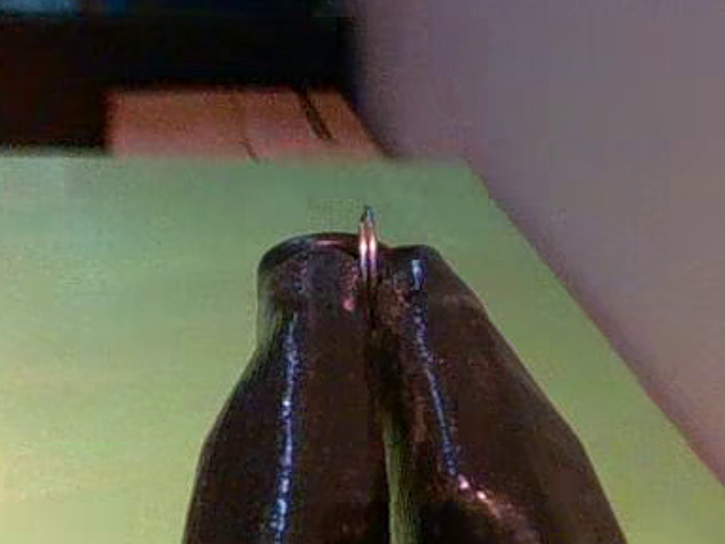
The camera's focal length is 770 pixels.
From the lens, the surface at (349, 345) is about 2.8in away.
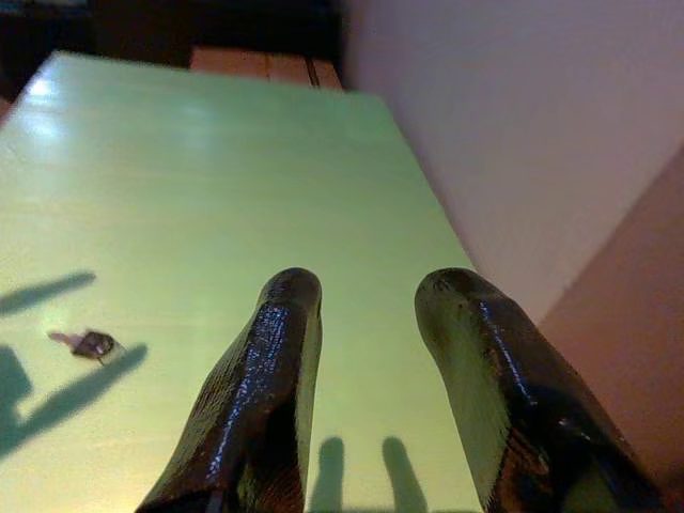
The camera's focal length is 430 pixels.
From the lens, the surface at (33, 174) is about 14.4in away.
